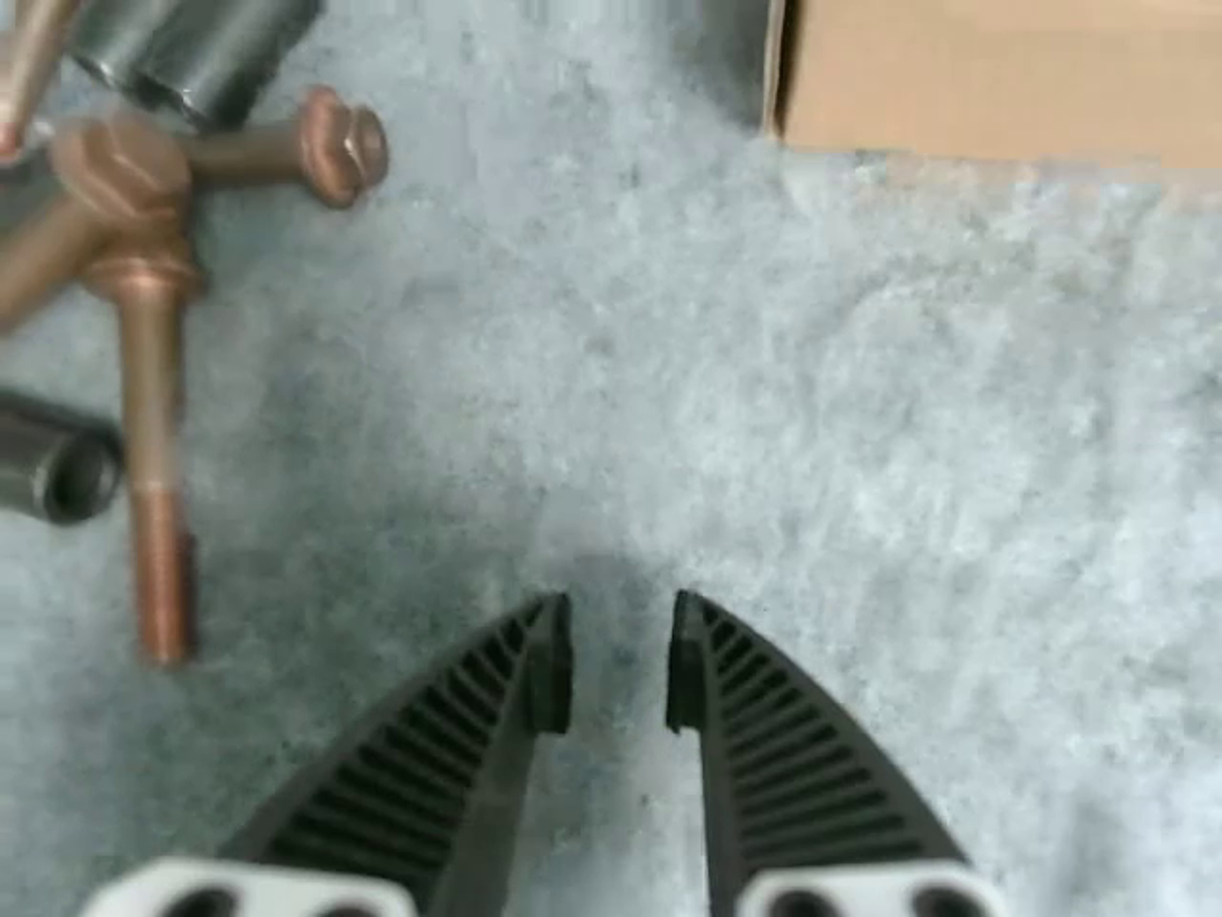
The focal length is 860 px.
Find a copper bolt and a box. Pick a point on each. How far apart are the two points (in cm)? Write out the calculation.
Copper bolt: pixel (333, 148), depth: about 14.5 cm
Box: pixel (1037, 81), depth: about 12.7 cm
Offset in the image plane: about 11.0 cm
Depth offset = 14.5 - 12.7 = 1.8 cm
Distance = sqrt(offset in the image plane^2 + depth offset^2) = sqrt(11.0^2 + 1.8^2) = 11.1 cm
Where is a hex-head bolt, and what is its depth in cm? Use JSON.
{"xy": [121, 170], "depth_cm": 13.5}
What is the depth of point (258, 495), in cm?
14.6
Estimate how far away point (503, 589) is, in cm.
14.0
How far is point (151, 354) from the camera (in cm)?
14.3
